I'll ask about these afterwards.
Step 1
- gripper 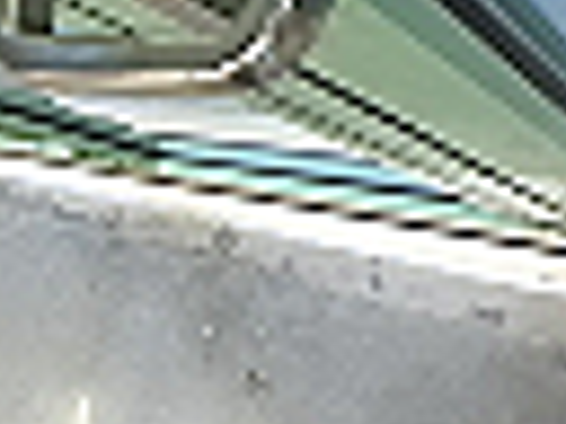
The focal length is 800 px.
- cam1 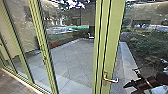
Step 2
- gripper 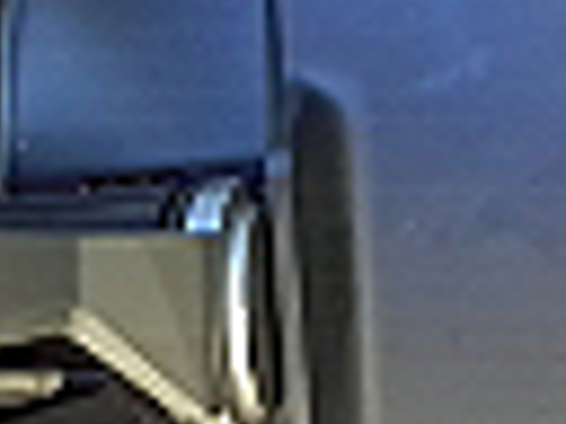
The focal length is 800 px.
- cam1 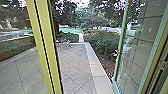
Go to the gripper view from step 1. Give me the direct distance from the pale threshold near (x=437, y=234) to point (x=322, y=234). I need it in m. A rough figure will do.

0.2 meters

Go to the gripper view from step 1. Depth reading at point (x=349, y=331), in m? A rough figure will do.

1.3 meters

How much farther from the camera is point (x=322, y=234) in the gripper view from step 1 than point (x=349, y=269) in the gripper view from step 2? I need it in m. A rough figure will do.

1.0 meters

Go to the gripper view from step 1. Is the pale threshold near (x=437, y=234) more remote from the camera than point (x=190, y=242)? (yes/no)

No

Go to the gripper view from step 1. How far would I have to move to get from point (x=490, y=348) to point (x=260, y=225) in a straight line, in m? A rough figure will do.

0.5 meters

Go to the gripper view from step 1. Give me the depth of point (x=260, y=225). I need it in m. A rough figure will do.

1.5 meters

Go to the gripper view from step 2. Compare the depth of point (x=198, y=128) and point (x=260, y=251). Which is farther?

Point (x=198, y=128)

